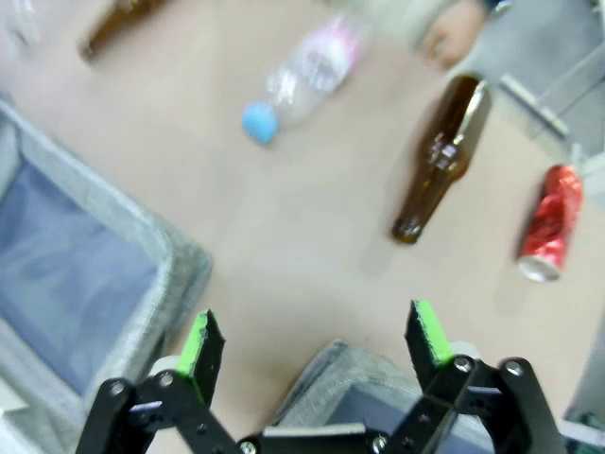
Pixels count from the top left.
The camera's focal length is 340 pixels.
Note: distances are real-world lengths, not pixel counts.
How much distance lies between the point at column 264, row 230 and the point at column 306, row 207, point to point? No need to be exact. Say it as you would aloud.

Forty-four millimetres

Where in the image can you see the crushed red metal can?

column 551, row 222

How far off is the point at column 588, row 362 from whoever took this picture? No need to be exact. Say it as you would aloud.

Three hundred eighteen millimetres

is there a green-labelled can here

No

